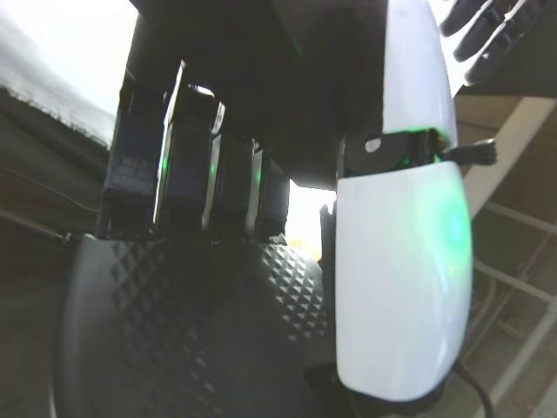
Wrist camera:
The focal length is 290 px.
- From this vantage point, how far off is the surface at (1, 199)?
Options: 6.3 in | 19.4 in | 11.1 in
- 19.4 in
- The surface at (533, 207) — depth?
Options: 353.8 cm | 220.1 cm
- 220.1 cm
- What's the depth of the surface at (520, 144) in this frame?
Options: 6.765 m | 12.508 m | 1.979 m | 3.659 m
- 1.979 m
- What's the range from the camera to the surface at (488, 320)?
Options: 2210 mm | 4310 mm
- 2210 mm
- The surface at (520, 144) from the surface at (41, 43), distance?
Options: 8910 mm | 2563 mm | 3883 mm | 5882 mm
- 2563 mm
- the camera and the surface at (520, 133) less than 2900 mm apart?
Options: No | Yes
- Yes
